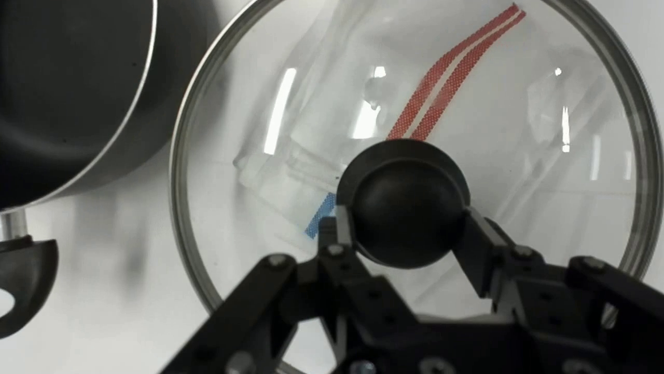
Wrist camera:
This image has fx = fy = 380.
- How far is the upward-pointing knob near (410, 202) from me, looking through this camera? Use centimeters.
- Close to 15.6 cm.
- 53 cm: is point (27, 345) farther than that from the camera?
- No.
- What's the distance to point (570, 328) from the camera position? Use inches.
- 3.4 in.
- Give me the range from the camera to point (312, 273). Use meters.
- Roughly 0.122 m.
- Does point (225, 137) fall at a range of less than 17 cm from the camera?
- No.
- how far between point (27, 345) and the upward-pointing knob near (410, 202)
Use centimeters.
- I get 40.0 cm.
